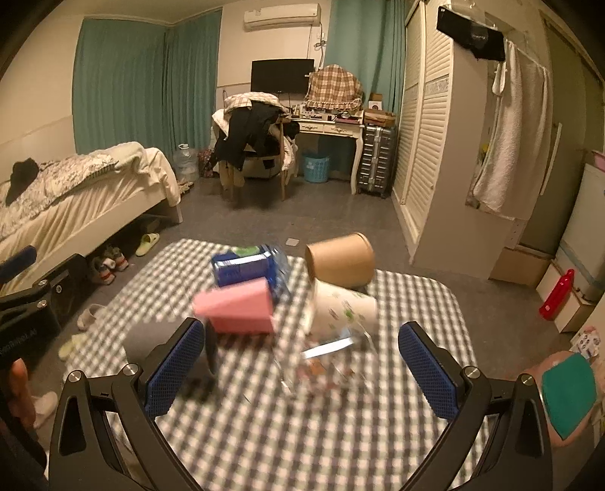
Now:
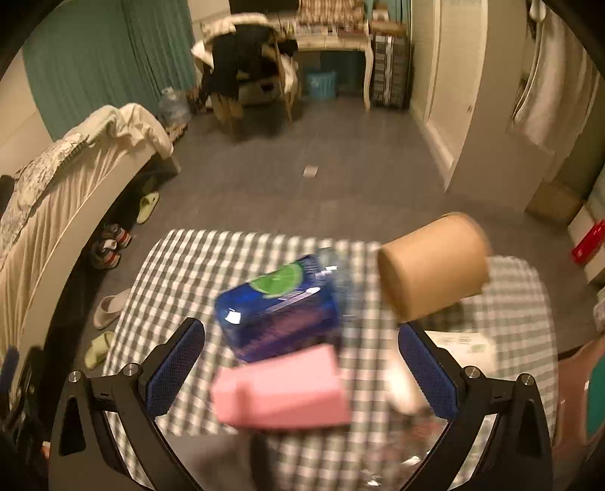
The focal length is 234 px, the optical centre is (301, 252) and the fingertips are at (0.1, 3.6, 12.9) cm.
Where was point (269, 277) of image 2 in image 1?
[242, 249]
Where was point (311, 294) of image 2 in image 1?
[262, 258]
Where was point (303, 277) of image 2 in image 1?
[259, 251]
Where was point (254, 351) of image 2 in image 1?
[226, 283]
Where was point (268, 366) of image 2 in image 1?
[231, 286]
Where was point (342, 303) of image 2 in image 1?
[282, 279]
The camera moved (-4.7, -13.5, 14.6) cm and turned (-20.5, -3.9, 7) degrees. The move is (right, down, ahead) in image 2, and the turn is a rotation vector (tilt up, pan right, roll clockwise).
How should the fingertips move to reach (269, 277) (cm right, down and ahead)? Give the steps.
Match in image 1: (242, 249)
Lens distortion: small
With the camera's turn undone = (242, 249) rotated by (20.5, 3.9, -7) degrees = (250, 169)
Parallax in y = 169 - 277 = -108 px
Pixels from centre = 169 - 252 = -83 px
Depth = (focal length × move down - pixels from centre × move ahead) / parallax = (234 × (-13.5) - (-83) × 14.6) / (-108) = (-3159 - (-1211.8)) / (-108) = -1947.2 / (-108) = 18.0 cm
Right of the camera = (x - centre x) × depth / focal length = (269 - 301) × 18.0 / 234 = -2.5 cm
Down from the camera = (y - centre y) × depth / focal length = (277 - 252) × 18.0 / 234 = 1.9 cm
Offset = (right, down, depth) - fingertips = (-2.5, 1.9, 18.0) - (0.1, 3.6, 12.9) = (-2.6, -1.7, 5.1) cm
Between the fingers? no
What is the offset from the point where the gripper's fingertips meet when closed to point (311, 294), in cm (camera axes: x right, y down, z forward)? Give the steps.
Match in image 1: (262, 258)
Lens distortion: small
With the camera's turn undone = (262, 258) rotated by (20.5, 3.9, -7) degrees = (272, 176)
Parallax in y = 176 - 294 = -118 px
Pixels from centre = 176 - 252 = -76 px
Depth = (focal length × move down - pixels from centre × move ahead) / parallax = (234 × (-13.5) - (-76) × 14.6) / (-118) = (-3159 - (-1109.6)) / (-118) = -2049.4 / (-118) = 17.4 cm
Right of the camera = (x - centre x) × depth / focal length = (311 - 301) × 17.4 / 234 = 0.7 cm
Down from the camera = (y - centre y) × depth / focal length = (294 - 252) × 17.4 / 234 = 3.1 cm
Offset = (right, down, depth) - fingertips = (0.7, 3.1, 17.4) - (0.1, 3.6, 12.9) = (0.6, -0.5, 4.5) cm
Between the fingers? no
